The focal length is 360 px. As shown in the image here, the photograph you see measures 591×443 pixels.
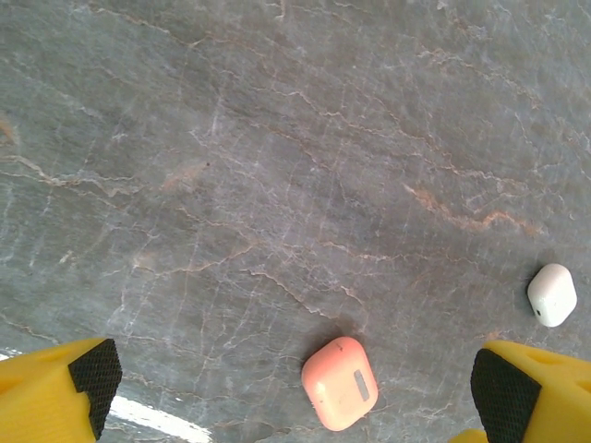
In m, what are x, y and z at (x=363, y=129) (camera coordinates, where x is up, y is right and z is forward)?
(0.055, 0.043, 0.216)

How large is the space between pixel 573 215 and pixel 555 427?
0.368 meters

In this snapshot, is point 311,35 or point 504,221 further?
point 504,221

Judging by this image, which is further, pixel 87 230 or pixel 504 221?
pixel 504 221

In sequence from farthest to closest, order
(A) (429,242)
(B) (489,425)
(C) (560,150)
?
(C) (560,150) > (A) (429,242) > (B) (489,425)

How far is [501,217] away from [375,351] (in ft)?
0.503

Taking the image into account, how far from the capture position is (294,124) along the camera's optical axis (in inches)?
7.67

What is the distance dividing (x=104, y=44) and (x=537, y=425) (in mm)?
185

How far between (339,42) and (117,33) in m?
0.111

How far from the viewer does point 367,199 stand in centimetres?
22.8

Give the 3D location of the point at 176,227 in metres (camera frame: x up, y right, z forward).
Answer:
(-0.002, -0.056, 0.178)

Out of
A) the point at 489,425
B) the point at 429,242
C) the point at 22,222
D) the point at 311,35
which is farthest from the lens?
the point at 429,242

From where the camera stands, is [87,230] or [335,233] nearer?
[87,230]

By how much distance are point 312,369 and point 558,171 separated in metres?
0.282

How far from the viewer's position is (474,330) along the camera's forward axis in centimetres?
31.1

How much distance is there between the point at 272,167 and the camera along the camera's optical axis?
19.5 cm

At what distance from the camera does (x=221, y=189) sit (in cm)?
18.4

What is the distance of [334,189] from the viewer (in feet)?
0.707

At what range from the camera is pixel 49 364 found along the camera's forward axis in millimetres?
74

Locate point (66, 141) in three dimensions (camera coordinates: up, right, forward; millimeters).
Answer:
(34, -93, 150)

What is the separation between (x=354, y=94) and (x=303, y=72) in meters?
0.035

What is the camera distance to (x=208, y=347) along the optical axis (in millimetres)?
198

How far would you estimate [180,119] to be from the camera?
0.168m
